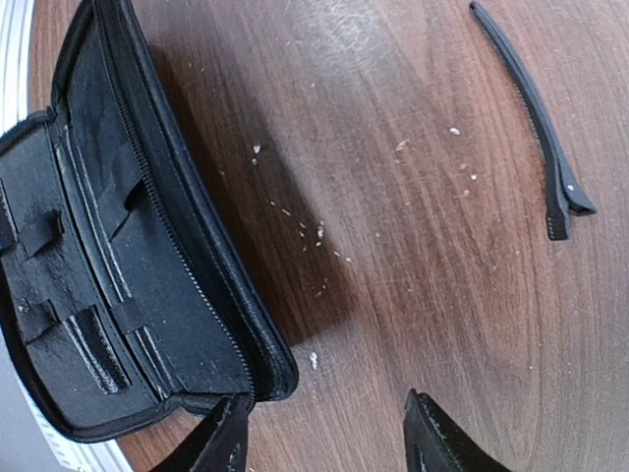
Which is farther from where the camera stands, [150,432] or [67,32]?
[150,432]

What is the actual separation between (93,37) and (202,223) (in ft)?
0.43

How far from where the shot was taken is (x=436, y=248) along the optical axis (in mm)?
139

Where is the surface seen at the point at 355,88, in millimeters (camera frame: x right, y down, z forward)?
(16, -65, 140)

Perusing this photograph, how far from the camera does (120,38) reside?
0.356 ft

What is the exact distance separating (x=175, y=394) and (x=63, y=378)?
0.09 meters

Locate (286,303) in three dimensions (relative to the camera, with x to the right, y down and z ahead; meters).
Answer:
(-0.015, 0.033, 0.154)

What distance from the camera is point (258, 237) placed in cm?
15.4

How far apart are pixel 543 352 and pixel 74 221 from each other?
0.27 meters

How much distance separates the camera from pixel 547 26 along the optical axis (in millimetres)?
118

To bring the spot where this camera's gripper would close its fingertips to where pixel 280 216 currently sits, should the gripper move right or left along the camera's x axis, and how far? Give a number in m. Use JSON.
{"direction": "left", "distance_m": 0.019}

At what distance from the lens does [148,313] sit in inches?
6.03

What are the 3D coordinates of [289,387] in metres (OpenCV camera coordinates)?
(-0.011, 0.054, 0.109)

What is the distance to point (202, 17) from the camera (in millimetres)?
151

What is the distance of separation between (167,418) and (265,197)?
15.6 centimetres

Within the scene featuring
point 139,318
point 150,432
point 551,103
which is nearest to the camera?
point 551,103

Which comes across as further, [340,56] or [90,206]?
[90,206]

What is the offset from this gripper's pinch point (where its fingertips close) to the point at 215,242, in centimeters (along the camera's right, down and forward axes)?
(-3.6, -5.2, 1.6)

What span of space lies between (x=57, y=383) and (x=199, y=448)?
18.4 cm

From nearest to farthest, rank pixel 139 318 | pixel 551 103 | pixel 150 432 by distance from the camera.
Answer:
pixel 551 103, pixel 139 318, pixel 150 432

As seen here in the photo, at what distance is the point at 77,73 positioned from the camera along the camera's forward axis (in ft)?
0.48

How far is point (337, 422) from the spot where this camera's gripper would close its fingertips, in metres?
0.08

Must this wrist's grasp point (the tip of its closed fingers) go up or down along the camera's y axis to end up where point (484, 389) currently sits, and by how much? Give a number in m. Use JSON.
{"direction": "down", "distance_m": 0.023}

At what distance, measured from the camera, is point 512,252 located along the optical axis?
0.436ft

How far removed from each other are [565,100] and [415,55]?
0.08m

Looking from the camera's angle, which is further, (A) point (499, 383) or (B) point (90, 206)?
(B) point (90, 206)

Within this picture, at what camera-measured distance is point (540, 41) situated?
12.0cm
